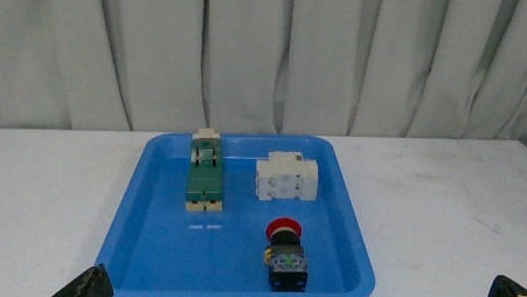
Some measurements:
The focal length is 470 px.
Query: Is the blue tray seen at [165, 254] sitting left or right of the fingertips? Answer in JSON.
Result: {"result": "left"}
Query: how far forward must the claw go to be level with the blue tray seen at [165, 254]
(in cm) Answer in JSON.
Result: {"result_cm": 30.9}
